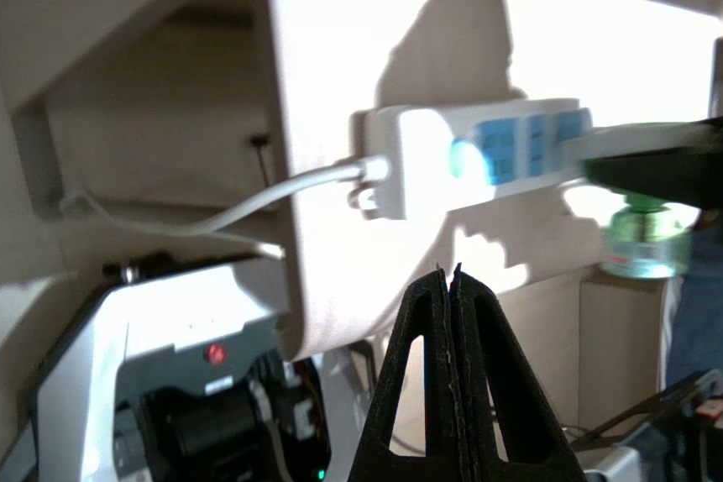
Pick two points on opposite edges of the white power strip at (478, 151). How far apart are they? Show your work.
Physical size ≈ 5.1 cm
Edges: (476, 105), (481, 202)
Apparent size = √((481 - 476)² + (202 - 105)²) = 97 px
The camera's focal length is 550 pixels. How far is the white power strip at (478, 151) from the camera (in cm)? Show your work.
Depth = focal length × physical size / apparent size = 550 × 5.1 / 97 = 28.9 cm
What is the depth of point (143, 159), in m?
0.908
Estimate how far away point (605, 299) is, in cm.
180.5
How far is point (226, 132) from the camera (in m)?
0.983
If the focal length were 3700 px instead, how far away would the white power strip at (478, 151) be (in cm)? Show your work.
Depth = focal length × physical size / apparent size = 3700 × 5.1 / 97 = 194.5 cm
